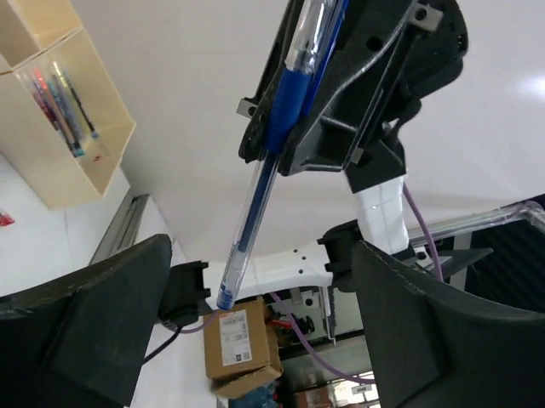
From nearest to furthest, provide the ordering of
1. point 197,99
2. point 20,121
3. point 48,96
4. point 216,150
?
1. point 20,121
2. point 48,96
3. point 197,99
4. point 216,150

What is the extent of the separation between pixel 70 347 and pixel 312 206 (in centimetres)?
75.8

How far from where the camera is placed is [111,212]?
1.933 ft

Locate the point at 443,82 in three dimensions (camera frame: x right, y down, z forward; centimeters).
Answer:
(13.9, -10.2, 27.0)

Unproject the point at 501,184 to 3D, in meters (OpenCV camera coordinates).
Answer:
(0.577, -0.056, 0.832)

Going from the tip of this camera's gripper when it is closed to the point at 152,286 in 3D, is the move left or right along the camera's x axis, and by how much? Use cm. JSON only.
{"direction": "left", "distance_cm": 4.1}

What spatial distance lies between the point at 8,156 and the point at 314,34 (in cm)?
41.8

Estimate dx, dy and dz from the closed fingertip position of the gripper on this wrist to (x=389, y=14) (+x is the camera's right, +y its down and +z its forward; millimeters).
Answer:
(61, -107, 6)

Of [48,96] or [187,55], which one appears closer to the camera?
[48,96]

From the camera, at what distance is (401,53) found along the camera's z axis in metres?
0.184

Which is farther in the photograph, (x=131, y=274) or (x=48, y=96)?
(x=48, y=96)

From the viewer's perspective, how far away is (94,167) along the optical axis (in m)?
0.493

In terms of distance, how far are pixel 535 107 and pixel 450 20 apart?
0.683 m

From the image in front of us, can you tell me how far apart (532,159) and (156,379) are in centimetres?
95.9

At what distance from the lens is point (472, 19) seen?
23.96 inches

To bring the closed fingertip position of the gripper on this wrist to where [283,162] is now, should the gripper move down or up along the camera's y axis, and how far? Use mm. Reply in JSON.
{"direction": "up", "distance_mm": 33}

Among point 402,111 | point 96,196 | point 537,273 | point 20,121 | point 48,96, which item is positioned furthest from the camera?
point 537,273

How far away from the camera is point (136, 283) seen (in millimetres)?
115

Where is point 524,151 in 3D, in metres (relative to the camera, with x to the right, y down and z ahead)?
(0.598, -0.131, 0.784)

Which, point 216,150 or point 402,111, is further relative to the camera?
point 216,150

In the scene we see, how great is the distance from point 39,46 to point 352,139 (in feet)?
1.333

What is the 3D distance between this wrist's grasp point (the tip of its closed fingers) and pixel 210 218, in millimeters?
682

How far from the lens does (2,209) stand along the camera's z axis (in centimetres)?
36.1

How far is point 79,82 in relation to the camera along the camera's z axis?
54.6 centimetres

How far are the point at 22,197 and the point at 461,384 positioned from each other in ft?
1.541

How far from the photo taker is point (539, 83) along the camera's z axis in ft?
2.281

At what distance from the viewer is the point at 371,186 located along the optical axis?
13.33 inches
